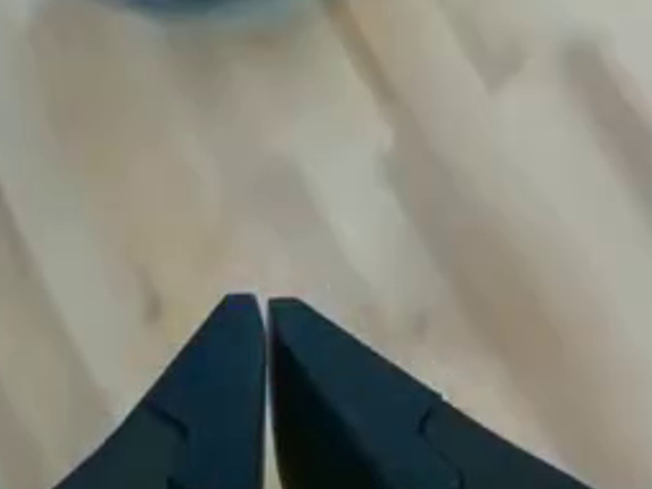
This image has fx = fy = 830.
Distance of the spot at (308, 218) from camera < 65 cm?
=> Yes.
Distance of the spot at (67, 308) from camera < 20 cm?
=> No.
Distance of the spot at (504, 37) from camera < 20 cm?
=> No.
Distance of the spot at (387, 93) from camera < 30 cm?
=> No.
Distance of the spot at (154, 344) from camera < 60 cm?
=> Yes.
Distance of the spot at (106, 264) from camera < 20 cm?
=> No.
